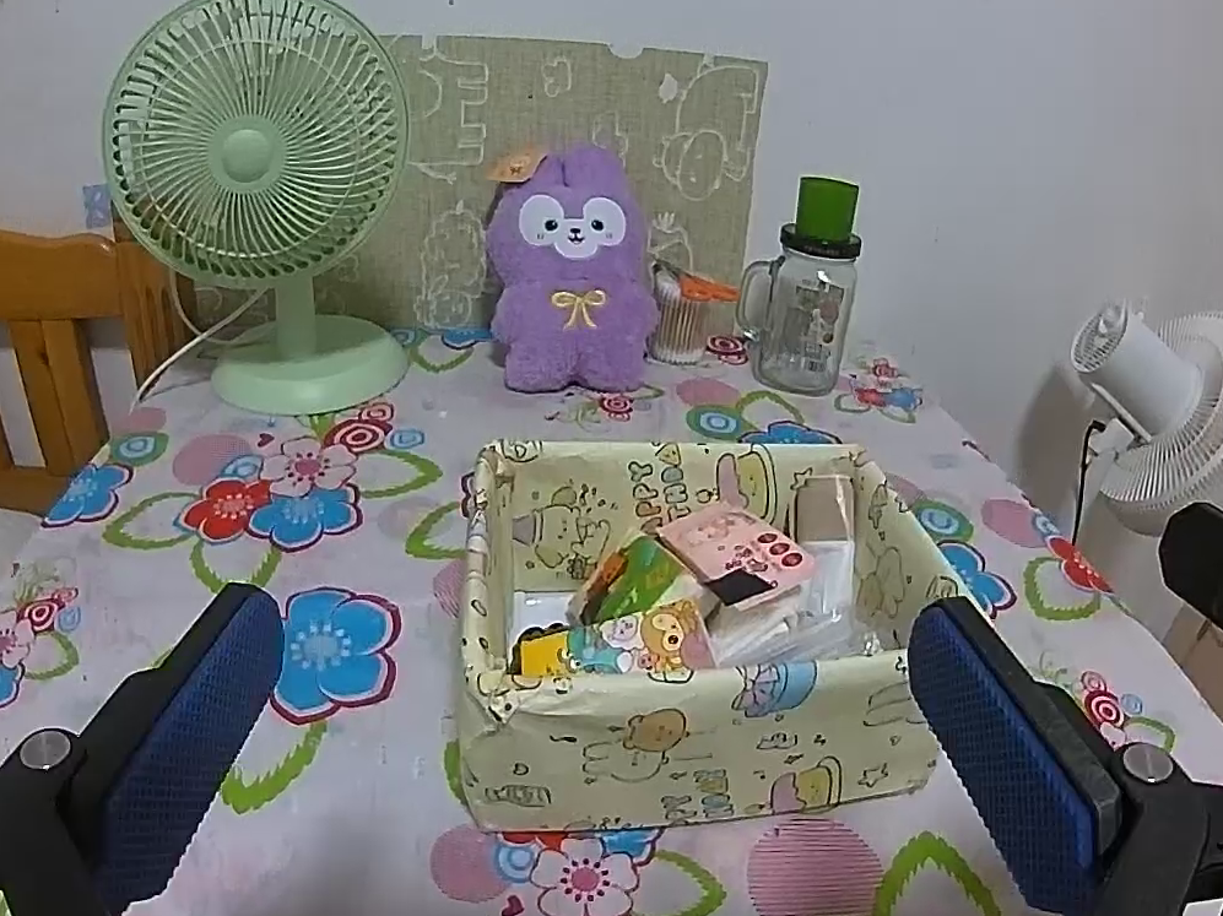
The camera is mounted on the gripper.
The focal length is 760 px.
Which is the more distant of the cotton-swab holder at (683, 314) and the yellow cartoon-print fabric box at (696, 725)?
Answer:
The cotton-swab holder
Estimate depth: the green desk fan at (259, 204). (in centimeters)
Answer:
About 44.6 cm
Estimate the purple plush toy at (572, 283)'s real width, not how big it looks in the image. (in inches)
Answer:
About 5.2 in
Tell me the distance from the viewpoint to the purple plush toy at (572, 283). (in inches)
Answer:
About 23.8 in
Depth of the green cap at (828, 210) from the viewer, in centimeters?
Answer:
About 59.3 cm
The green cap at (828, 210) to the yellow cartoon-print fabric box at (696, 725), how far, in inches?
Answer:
About 18.7 in
